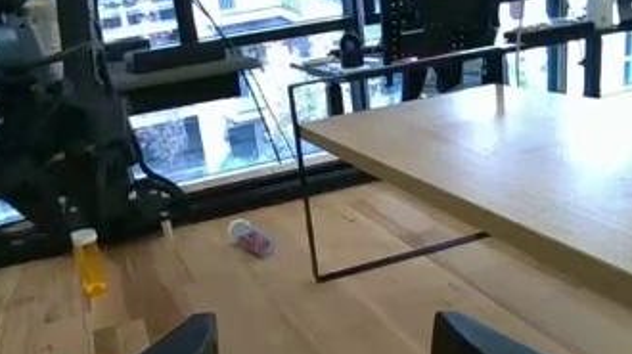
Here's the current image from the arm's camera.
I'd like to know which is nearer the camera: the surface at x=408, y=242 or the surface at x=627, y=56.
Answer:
The surface at x=408, y=242 is the nearer one.
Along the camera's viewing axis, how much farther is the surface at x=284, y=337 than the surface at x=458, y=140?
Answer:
The surface at x=284, y=337 is farther by 0.065 m.
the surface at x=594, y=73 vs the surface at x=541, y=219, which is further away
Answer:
I'd go with the surface at x=594, y=73.
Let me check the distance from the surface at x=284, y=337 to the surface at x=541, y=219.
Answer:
Approximately 0.263 m.
